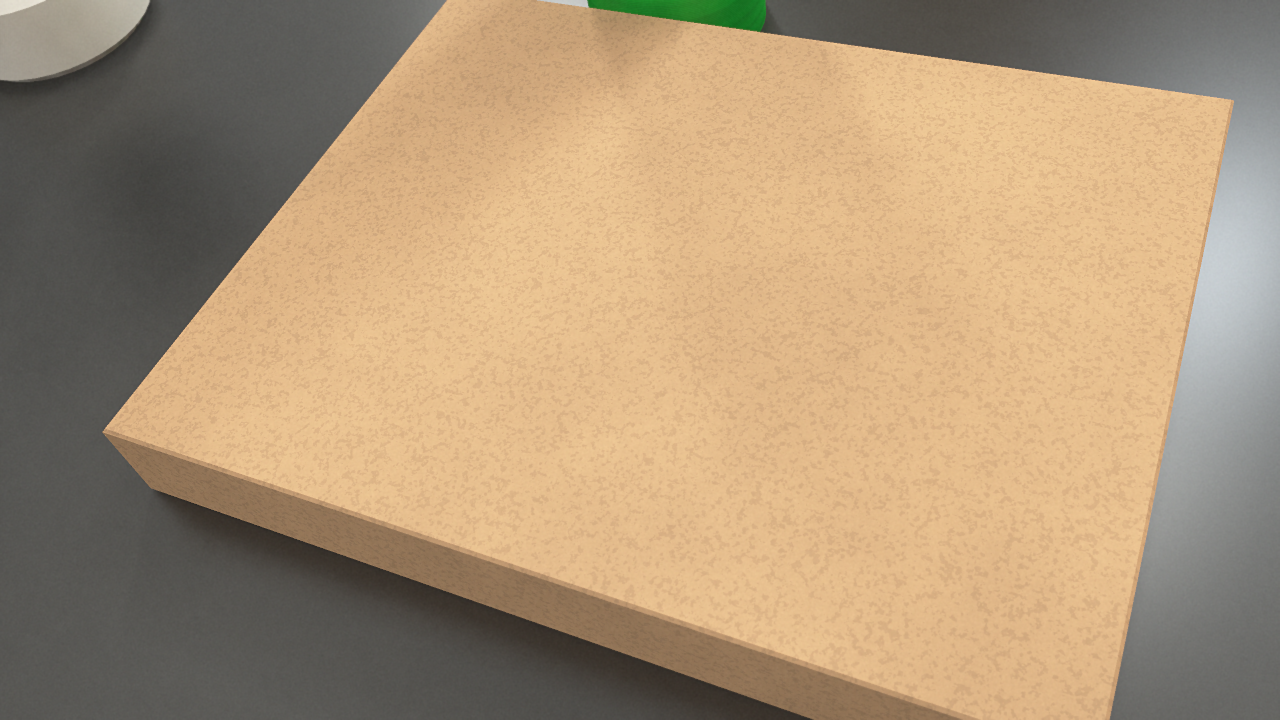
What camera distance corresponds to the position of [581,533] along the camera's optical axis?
0.258 m

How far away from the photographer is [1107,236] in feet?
0.946

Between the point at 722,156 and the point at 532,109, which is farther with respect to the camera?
the point at 532,109

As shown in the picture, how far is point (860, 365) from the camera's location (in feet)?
0.902

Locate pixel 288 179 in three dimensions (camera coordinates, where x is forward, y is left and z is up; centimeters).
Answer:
(38.8, 11.5, 5.9)

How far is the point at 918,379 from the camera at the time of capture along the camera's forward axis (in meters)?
0.270

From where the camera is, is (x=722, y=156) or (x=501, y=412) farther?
(x=722, y=156)

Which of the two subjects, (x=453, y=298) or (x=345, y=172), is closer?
(x=453, y=298)

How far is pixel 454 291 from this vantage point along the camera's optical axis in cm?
30.8

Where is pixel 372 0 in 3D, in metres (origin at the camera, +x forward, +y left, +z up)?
(0.445, 0.100, 0.134)

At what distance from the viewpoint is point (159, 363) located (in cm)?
30.7

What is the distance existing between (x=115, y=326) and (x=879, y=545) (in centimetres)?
24.0

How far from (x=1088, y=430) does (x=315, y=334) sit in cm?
18.8

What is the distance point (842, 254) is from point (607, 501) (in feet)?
0.290

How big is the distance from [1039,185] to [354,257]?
180 millimetres

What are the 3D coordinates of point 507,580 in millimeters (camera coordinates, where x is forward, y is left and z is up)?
(262, 29, -49)

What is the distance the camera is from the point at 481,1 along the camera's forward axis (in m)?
0.386

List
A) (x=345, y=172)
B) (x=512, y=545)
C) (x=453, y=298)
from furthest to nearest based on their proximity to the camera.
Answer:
(x=345, y=172) > (x=453, y=298) > (x=512, y=545)

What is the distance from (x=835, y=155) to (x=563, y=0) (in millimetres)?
154

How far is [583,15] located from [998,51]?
132 millimetres

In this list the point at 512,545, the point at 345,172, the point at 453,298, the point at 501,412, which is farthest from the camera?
the point at 345,172

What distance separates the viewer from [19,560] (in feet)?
1.014

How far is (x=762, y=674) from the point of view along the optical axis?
0.803ft
